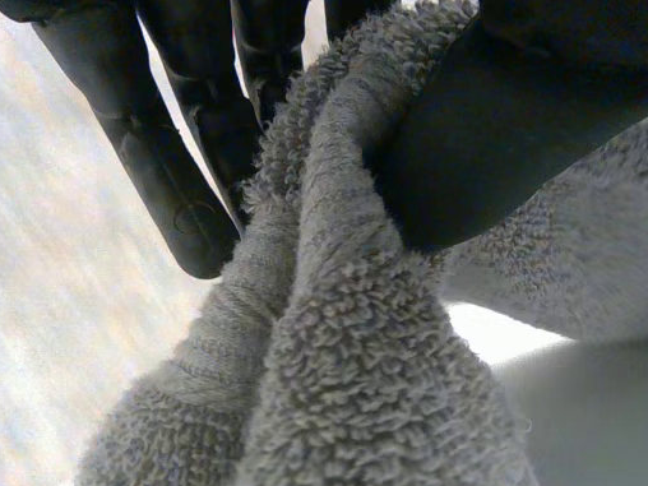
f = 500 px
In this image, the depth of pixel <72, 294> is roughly twenty-two inches.
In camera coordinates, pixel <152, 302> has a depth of twenty-three inches.
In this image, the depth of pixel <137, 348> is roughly twenty-three inches.
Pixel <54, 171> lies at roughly twenty-two inches from the camera.
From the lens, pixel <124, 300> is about twenty-three inches away.
